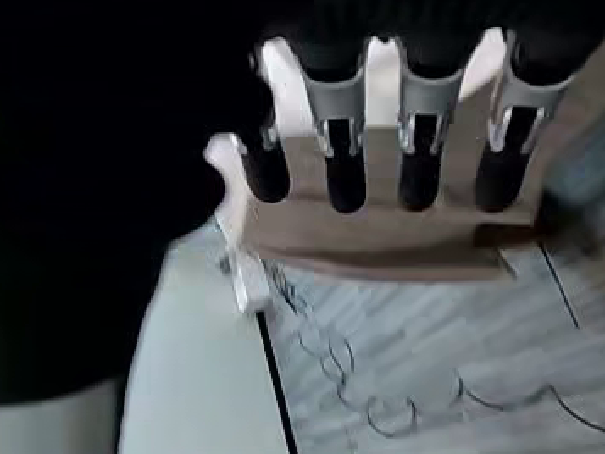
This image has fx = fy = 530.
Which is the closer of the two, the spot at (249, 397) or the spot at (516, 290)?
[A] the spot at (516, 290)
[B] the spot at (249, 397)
[A]
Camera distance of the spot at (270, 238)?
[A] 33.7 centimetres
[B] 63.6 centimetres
[B]
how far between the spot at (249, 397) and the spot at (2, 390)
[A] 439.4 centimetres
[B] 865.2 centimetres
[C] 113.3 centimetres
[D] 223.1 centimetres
[D]
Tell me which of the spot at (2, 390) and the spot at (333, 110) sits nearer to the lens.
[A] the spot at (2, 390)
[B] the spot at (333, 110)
[A]
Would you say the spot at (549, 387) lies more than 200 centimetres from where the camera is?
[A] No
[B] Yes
[A]
